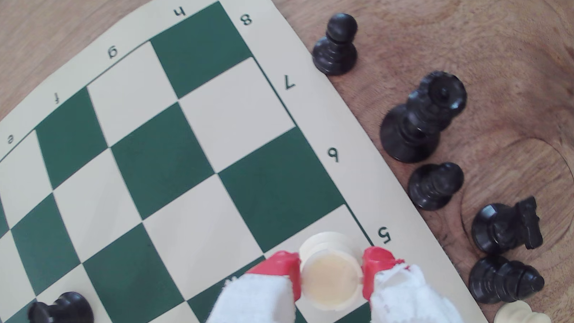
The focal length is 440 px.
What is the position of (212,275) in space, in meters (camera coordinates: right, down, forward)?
(-0.030, 0.045, 0.166)

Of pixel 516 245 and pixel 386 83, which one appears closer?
pixel 516 245

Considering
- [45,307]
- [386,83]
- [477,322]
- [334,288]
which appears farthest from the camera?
[386,83]

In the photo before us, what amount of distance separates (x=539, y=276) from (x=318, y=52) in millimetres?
124

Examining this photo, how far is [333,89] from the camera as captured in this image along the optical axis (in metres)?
0.181

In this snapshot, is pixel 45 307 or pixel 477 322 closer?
pixel 45 307

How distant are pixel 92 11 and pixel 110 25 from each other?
19 millimetres

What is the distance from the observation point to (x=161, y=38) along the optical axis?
0.191 metres

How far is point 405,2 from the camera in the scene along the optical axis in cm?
19.0

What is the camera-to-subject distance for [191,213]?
0.564 ft

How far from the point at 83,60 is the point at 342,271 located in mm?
165

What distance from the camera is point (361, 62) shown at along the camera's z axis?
0.183 m

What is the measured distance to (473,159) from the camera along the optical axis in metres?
0.172

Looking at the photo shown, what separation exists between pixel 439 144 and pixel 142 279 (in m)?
0.135

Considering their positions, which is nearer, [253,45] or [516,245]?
[516,245]

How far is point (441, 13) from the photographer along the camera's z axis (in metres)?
0.188

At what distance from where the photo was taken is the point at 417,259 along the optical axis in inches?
6.43

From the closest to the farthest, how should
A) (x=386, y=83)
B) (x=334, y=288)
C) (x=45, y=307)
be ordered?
(x=334, y=288) < (x=45, y=307) < (x=386, y=83)

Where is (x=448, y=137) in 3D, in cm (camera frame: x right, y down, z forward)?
(6.7, -1.0, 17.4)

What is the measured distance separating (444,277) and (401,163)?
5.0 cm

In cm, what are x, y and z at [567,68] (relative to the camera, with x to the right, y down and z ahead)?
(14.1, -4.9, 17.9)

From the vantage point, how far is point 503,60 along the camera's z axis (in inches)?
7.13

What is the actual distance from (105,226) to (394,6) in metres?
0.164
